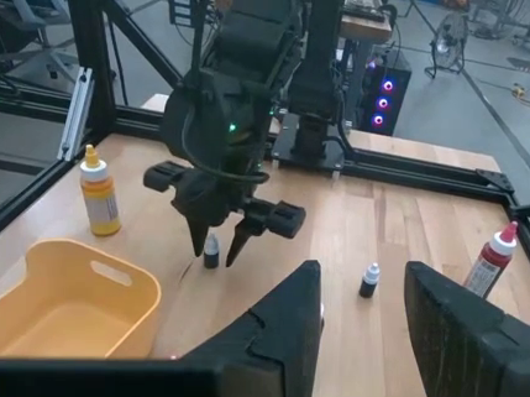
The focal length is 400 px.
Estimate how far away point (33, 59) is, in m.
2.688
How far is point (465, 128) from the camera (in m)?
3.508
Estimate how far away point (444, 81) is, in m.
4.496
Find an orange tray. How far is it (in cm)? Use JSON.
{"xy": [77, 313], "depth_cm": 40.7}
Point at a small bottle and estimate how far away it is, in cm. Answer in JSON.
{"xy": [493, 259], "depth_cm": 48.9}
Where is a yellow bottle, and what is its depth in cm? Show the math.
Pixel: (95, 179)
Edges: (90, 144), (106, 233)
Apparent span = √((106 - 90)² + (233 - 144)²) = 90 px
Real span ≈ 11.1 cm
Distance = focal length × real span / apparent span = 400 × 11.1 / 90 = 49.3 cm
